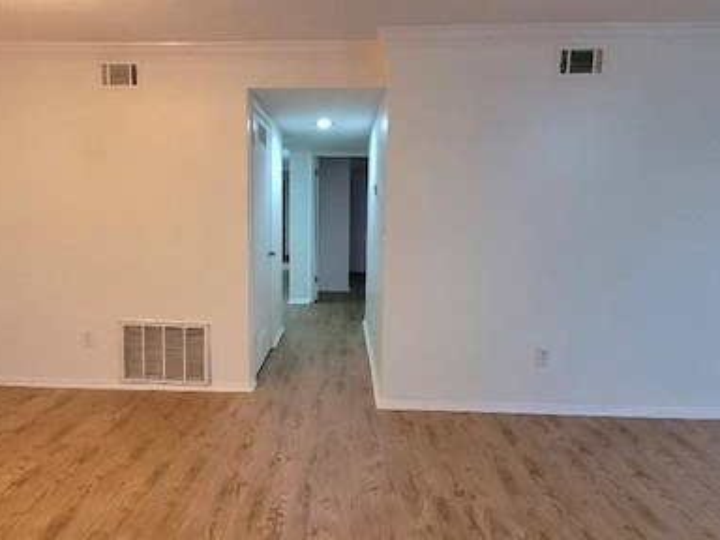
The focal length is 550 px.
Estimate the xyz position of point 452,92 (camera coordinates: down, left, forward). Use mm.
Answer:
(-1083, -557, 3394)

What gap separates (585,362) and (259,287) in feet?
7.72

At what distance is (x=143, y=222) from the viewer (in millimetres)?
3648

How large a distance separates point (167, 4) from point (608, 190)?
278 cm

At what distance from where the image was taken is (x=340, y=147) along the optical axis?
6771 mm

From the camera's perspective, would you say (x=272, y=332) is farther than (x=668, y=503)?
Yes

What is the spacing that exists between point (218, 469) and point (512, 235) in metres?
2.21

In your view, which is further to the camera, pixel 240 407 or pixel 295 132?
pixel 295 132

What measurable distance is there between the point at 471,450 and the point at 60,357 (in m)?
2.86

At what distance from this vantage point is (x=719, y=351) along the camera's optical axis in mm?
3609

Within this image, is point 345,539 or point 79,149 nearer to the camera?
point 345,539

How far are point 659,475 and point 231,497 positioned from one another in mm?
2092

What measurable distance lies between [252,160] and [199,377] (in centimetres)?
158

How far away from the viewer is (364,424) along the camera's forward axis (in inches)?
131

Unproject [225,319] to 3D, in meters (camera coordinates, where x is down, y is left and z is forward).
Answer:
(0.35, 0.95, 3.79)

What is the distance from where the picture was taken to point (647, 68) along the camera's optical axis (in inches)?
134

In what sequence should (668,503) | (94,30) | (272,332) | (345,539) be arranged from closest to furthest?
1. (345,539)
2. (668,503)
3. (94,30)
4. (272,332)

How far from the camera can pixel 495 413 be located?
11.8 feet

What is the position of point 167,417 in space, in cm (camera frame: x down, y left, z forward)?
(91, 120, 330)

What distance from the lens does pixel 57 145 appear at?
11.6 ft

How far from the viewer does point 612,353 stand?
362 centimetres

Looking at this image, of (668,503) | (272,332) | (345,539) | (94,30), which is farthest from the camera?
(272,332)

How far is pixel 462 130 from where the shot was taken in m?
3.43
